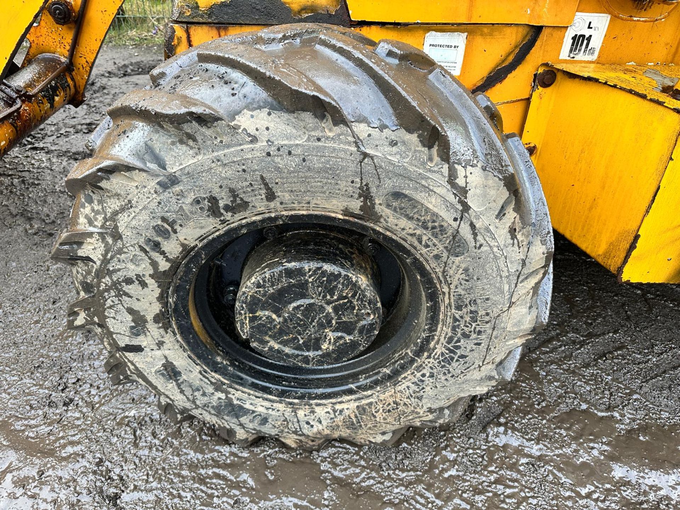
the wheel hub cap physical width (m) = 0.27
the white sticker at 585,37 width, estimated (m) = 0.08
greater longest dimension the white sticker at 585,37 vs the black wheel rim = black wheel rim
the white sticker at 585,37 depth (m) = 1.45
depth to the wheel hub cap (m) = 1.16
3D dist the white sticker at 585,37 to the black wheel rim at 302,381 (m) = 1.02
